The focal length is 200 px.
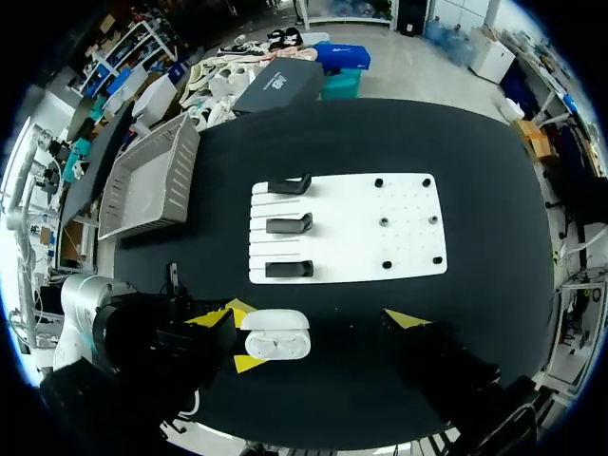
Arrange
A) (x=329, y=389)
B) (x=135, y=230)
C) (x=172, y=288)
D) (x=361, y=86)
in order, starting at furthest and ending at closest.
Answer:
(x=361, y=86) > (x=135, y=230) > (x=329, y=389) > (x=172, y=288)

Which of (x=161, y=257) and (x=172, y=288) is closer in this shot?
(x=172, y=288)

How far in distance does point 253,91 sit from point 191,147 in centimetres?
37.1

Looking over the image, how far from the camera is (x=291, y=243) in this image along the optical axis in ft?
0.954

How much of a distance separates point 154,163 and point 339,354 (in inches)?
24.48

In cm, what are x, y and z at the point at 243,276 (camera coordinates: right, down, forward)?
(-10.2, 6.1, 30.3)

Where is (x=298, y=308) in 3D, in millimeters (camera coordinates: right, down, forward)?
(-14, 102, 282)

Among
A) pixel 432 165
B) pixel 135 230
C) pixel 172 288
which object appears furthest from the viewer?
pixel 135 230

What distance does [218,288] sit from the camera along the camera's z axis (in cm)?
30.8

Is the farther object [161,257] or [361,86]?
[361,86]

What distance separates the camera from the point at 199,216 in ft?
1.115

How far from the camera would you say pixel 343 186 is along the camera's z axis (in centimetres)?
29.1

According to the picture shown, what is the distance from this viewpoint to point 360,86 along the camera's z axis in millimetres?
1220

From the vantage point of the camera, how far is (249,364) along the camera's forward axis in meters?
0.143

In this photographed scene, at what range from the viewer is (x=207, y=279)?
315 millimetres

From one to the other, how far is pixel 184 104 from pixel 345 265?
44.42 inches

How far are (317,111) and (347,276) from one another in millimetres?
310

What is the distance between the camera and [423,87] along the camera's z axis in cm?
114.1

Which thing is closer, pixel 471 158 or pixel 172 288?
pixel 172 288

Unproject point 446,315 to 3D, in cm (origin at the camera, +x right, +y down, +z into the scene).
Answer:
(21.5, 12.0, 23.9)

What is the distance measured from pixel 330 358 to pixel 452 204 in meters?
0.312

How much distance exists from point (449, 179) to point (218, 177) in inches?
16.71

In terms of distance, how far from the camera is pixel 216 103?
0.657 m
